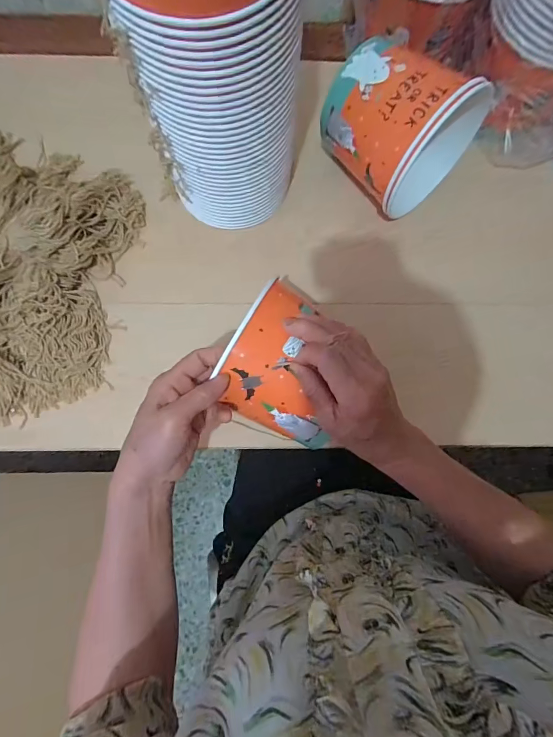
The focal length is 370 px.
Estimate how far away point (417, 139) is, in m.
0.40
